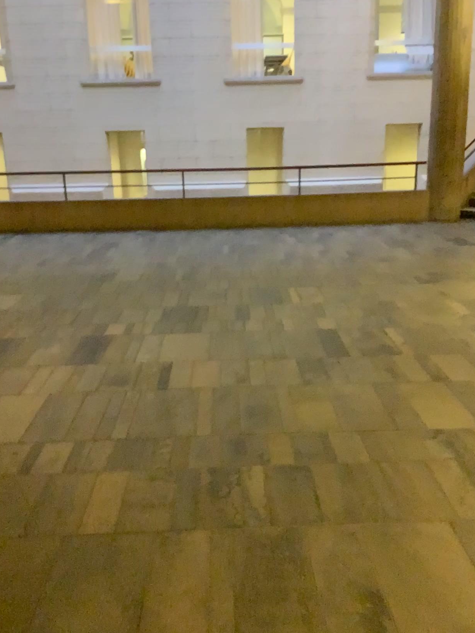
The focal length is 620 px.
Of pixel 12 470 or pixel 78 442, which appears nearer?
pixel 12 470

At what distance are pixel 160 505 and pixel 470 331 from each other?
2.83m

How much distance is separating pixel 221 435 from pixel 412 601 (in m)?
1.33

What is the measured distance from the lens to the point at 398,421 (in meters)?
3.27

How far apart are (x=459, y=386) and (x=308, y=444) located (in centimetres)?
115

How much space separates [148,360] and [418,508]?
2133 millimetres

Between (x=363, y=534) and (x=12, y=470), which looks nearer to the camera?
(x=363, y=534)

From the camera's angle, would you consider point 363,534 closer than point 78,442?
Yes

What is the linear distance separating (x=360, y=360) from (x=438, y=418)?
0.86 meters

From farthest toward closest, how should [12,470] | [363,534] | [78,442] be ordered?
[78,442]
[12,470]
[363,534]

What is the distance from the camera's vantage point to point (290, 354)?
4.21 m

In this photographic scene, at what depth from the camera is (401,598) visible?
208 cm

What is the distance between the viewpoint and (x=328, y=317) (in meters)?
4.85

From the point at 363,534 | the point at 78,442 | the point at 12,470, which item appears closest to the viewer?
the point at 363,534

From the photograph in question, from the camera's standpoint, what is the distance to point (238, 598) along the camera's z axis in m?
2.10

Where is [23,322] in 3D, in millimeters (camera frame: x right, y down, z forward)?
(-1652, 49, 4822)

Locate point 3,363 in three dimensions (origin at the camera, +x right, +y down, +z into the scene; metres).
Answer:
(-1.55, 0.31, 4.15)

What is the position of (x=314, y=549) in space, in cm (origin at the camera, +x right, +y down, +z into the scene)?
(28, 86, 233)

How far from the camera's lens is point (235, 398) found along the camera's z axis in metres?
3.61

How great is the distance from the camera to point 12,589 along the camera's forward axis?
2.16 m

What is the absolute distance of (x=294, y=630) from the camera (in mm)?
1962

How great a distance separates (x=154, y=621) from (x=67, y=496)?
0.83 meters

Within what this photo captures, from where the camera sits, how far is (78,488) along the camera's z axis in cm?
274
